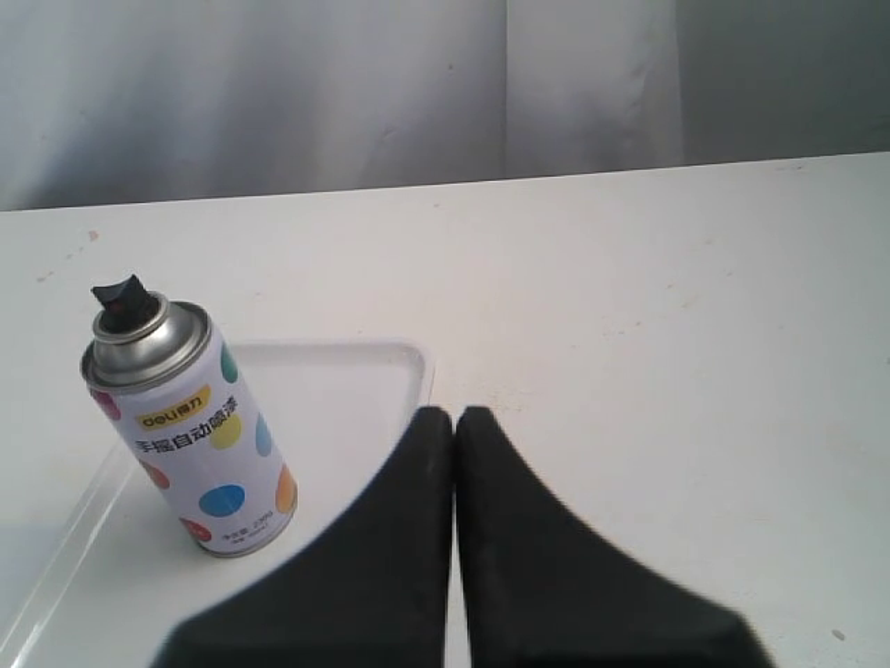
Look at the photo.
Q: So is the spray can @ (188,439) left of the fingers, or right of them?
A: left
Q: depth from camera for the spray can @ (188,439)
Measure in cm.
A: 31.3
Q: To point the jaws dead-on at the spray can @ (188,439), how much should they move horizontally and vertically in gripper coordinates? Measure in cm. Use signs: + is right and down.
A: (-11.6, 9.3)
